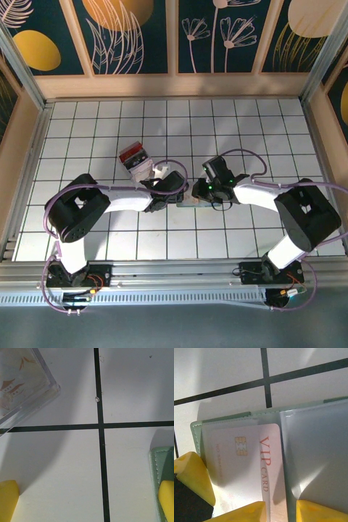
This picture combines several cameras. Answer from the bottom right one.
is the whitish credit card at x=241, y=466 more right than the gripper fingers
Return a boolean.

false

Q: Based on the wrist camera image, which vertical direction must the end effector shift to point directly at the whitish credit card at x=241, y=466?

up

